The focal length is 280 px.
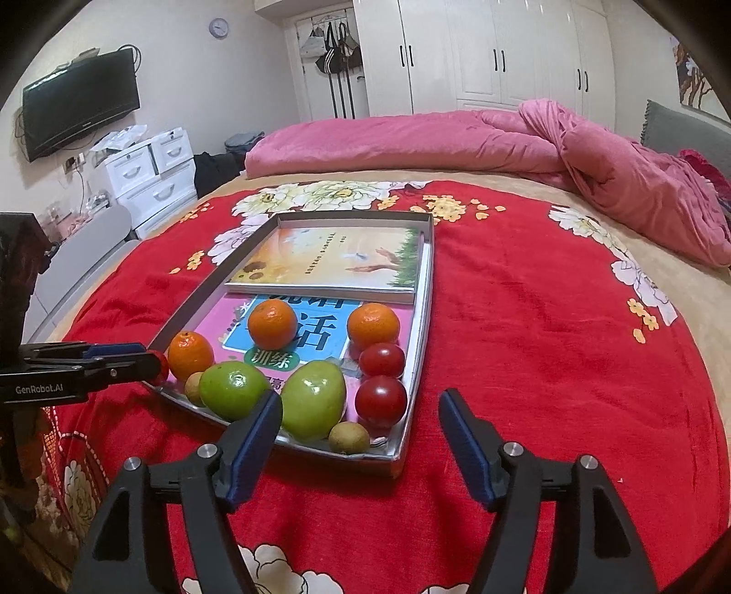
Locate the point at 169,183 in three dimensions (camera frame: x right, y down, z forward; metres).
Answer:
(-1.043, -0.736, 1.117)

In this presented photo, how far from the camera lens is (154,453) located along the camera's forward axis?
0.515 feet

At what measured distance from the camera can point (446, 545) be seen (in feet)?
0.34

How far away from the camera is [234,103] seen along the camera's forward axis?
172.8 cm

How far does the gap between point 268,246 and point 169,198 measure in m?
1.34

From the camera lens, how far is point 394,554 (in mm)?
107

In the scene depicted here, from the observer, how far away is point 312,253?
32.1 cm

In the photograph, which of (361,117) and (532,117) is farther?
(361,117)

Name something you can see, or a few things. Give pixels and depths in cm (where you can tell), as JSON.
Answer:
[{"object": "metal tray", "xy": [423, 315]}, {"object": "red flowered blanket", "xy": [548, 343], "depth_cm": 19.2}, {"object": "sunflower-covered book", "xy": [334, 263], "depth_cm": 29.7}, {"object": "rumpled pink quilt", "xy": [503, 142], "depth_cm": 52.9}, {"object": "pink workbook", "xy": [315, 338], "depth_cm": 22.8}]

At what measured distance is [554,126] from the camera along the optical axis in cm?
46.8

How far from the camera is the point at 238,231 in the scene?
16.00 inches

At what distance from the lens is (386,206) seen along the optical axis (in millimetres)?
405

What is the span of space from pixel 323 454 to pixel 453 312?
16.0 centimetres

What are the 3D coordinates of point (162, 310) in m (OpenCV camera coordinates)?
(-0.261, -0.011, 0.298)

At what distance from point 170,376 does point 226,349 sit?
0.204ft

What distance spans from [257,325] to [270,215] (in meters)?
0.30

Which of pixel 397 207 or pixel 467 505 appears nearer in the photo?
pixel 467 505

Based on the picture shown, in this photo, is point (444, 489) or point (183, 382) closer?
point (444, 489)
